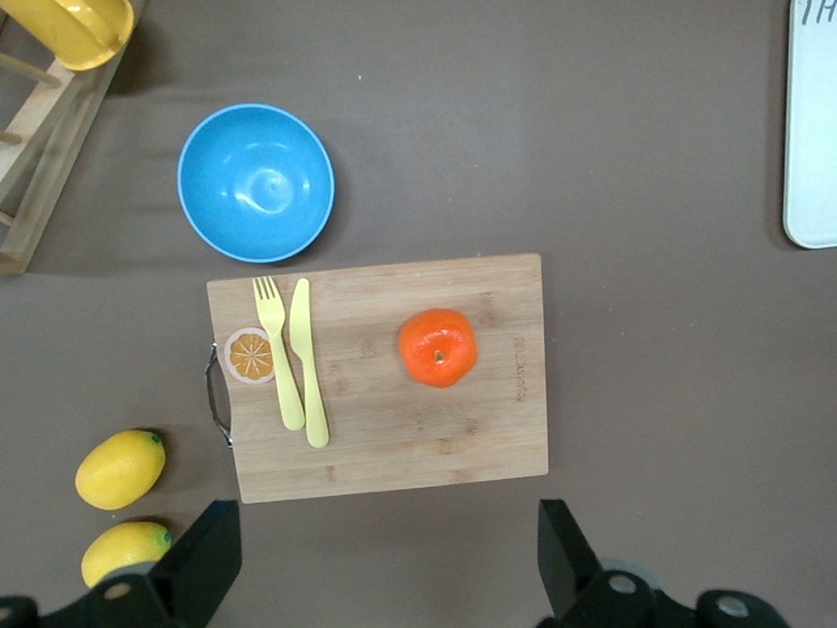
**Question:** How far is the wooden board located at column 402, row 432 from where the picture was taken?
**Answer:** 52.7cm

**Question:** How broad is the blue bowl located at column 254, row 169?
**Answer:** 13.3cm

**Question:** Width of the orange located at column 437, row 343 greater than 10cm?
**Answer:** no

